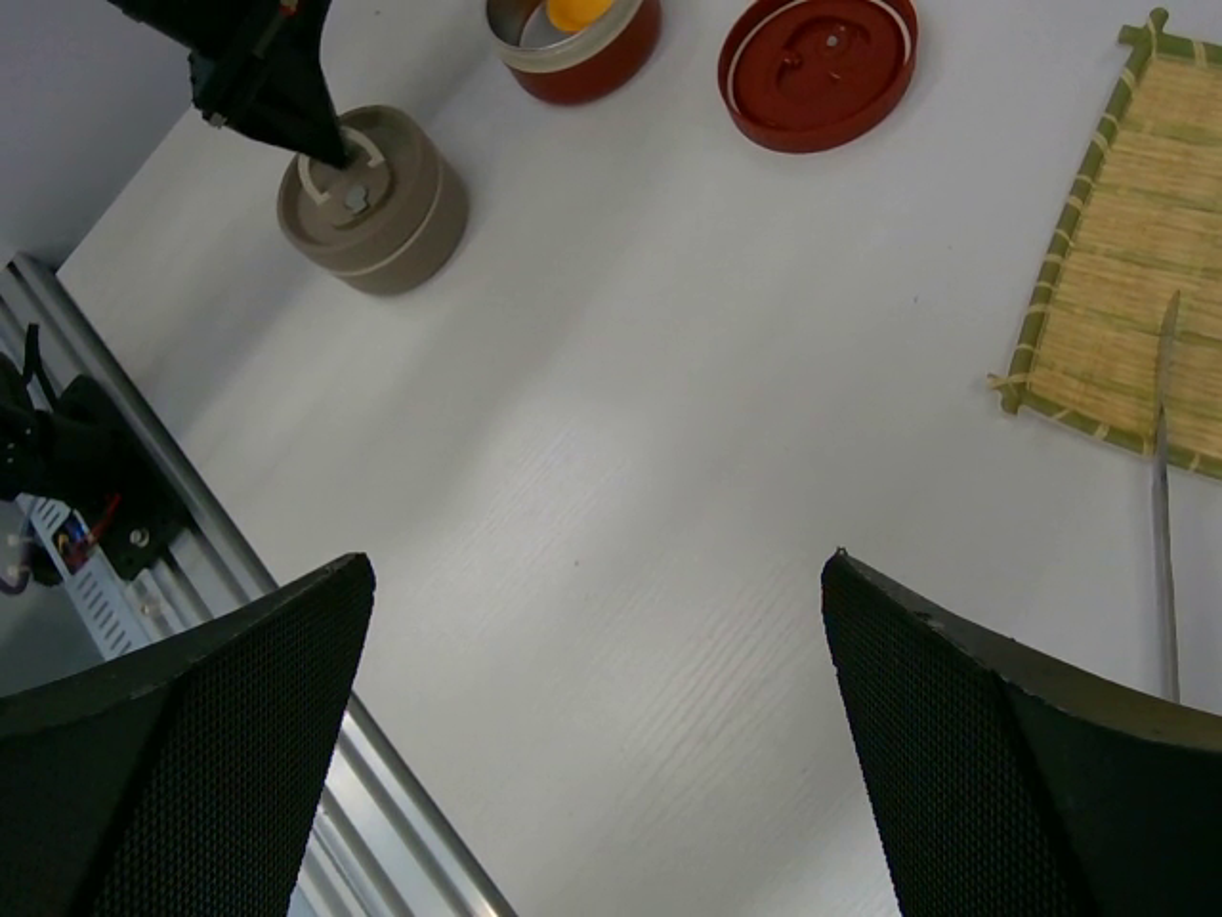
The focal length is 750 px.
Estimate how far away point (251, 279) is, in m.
0.598
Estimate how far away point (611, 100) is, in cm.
51.2
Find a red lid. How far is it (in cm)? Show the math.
Position in the image: (812, 71)
Edges: (718, 76), (909, 76)
Size in the image = 909 − 718 = 191 px
Real size ≈ 11.5 cm
Depth = focal length × real size ÷ size in the image = 750 × 11.5 ÷ 191 = 45.2 cm
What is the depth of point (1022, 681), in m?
0.085
